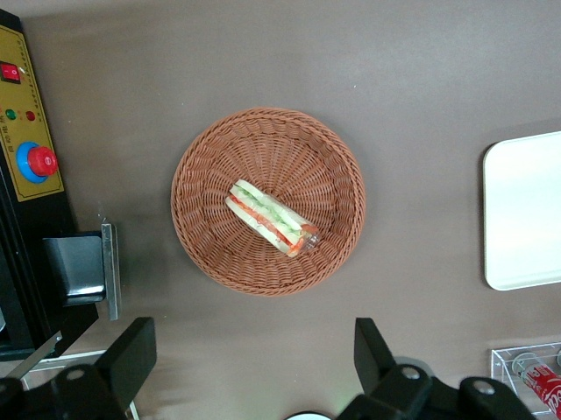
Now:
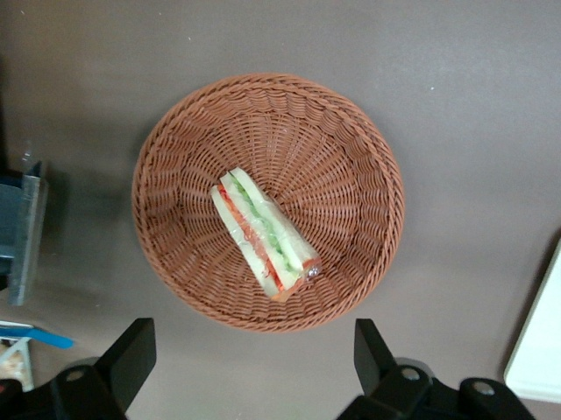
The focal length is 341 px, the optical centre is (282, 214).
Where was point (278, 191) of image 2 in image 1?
[272, 187]
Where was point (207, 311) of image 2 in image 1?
[247, 289]
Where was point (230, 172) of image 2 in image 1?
[236, 184]
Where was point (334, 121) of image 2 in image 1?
[294, 128]
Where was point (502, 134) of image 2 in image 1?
[414, 102]
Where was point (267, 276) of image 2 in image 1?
[280, 241]
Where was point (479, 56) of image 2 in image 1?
[378, 56]
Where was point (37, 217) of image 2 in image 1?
[115, 252]
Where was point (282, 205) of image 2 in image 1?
[278, 196]
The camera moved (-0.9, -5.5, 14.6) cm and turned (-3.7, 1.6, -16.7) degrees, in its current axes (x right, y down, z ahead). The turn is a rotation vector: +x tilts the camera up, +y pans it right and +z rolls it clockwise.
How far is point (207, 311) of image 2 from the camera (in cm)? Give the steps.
In image 1: (247, 289)
Lens distortion: small
Without the rotation = (247, 289) rotated by (3.7, -1.6, 16.7) degrees = (221, 252)
Parallax in y = 252 - 311 = -59 px
Pixels from centre = 252 - 214 = 38 px
Depth = (focal length * move down - pixels from centre * move ahead) / parallax = (341 * (-5.5) - 38 * 14.6) / (-59) = (-1875.5 - 554.8) / (-59) = -2430.3 / (-59) = 41.2 cm
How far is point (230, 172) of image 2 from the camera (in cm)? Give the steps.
In image 1: (236, 184)
Lens distortion: small
Without the rotation = (236, 184) rotated by (3.7, -1.6, 16.7) degrees = (240, 148)
Parallax in y = 148 - 172 = -24 px
Pixels from centre = 148 - 214 = -66 px
Depth = (focal length * move down - pixels from centre * move ahead) / parallax = (341 * (-5.5) - (-66) * 14.6) / (-24) = (-1875.5 - (-963.6)) / (-24) = -911.9 / (-24) = 38.0 cm
